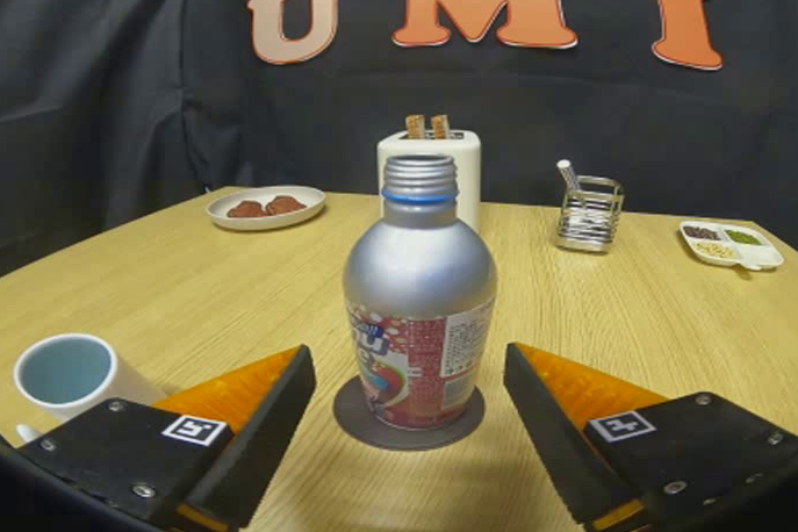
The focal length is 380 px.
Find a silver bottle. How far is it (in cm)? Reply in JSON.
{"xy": [419, 301], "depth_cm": 14.9}
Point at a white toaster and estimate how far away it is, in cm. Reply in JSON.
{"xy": [469, 170], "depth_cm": 45.1}
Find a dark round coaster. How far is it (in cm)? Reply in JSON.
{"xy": [405, 439], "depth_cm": 18.4}
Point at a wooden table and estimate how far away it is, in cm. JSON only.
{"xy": [691, 336], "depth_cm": 24.3}
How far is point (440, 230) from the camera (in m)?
0.16
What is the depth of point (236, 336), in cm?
29.6
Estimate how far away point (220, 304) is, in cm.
35.0
